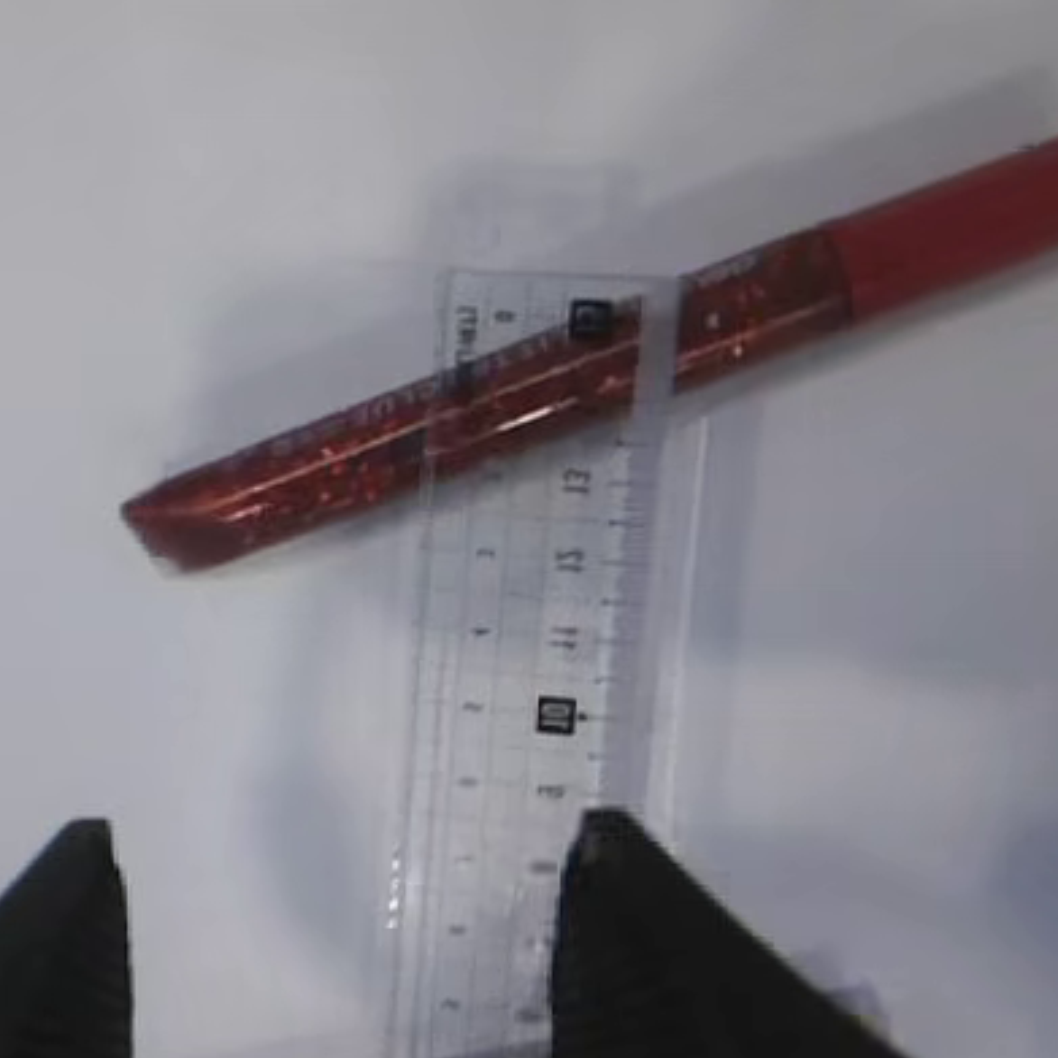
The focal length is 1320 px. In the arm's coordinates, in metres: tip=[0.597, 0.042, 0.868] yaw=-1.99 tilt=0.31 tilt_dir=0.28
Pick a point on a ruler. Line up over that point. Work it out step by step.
Ruler: pixel (553, 556)
Spot straight below the gripper: (416, 677)
Offset right in the image ≈ 0.018 m
Offset up in the image ≈ 0.017 m
Image right, in the arm's axes = (cos(yaw), sin(yaw)) = (cos(-1.99), sin(-1.99)) = (-0.407, -0.913)
Image up, in the arm's axes = (-sin(yaw), cos(yaw)) = (0.913, -0.407)
Move = offset right · image right + offset up · image up = 0.018 · (-0.407, -0.913) + 0.017 · (0.913, -0.407) = (0.008, -0.023) m
New position = tip + move = (0.597, 0.042) + (0.008, -0.023) = (0.605, 0.019) m
Distance to move = √(0.008² + (-0.023)²) = 0.024 m
Lined up before moving (within 0.02 m)? 0.024 ≥ 0.02, so no
